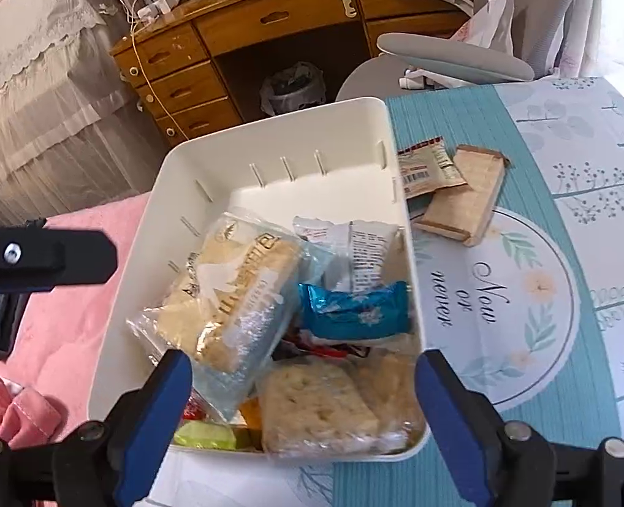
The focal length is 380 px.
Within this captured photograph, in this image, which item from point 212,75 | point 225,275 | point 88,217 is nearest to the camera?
point 225,275

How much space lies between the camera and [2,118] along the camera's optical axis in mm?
1112

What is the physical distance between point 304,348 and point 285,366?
0.026 metres

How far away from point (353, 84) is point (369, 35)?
0.779 feet

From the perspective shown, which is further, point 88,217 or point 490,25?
point 88,217

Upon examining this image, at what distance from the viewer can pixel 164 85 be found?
1.132 meters

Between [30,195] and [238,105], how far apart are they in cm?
114.1

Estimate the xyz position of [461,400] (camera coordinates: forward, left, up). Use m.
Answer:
(0.088, -0.039, -0.038)

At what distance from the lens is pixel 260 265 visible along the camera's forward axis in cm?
26.6

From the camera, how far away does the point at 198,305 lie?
25.9 cm

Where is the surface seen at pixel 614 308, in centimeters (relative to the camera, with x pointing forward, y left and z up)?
(24.2, -26.0, -4.7)

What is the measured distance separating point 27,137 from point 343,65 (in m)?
1.375

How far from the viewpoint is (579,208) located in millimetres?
303

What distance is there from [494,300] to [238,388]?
21.3 cm

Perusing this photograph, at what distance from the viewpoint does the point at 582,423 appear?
0.674 feet

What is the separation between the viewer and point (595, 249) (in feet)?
0.906

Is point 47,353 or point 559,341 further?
point 47,353

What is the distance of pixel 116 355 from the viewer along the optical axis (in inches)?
10.68

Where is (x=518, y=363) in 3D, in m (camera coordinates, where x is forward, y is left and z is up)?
(0.250, -0.160, -0.085)

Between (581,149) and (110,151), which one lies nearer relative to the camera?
(581,149)

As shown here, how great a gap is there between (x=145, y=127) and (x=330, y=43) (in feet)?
2.677

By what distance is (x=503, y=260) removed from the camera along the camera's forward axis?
0.301 meters

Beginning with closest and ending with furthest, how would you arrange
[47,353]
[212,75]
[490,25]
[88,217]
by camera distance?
[490,25] → [47,353] → [88,217] → [212,75]
